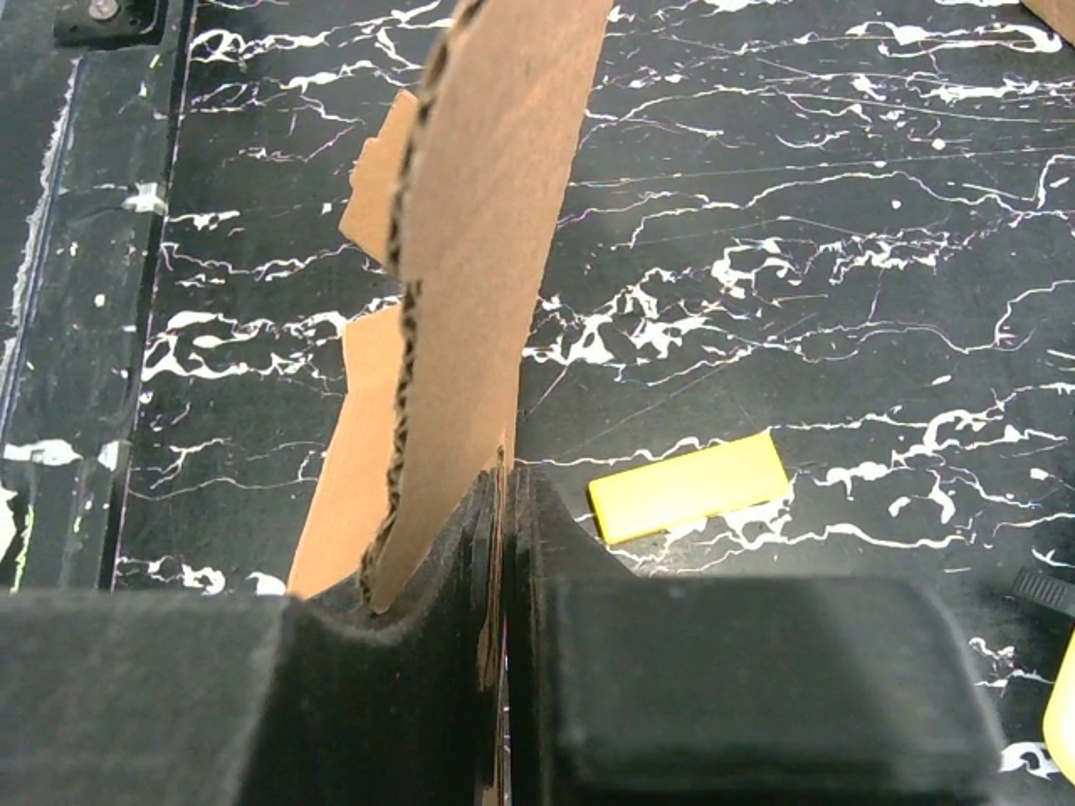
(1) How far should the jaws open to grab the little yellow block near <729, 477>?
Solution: Something like 29 millimetres.
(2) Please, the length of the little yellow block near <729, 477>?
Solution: It measures roughly 87 millimetres.
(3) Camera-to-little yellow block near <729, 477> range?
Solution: Approximately 300 millimetres.
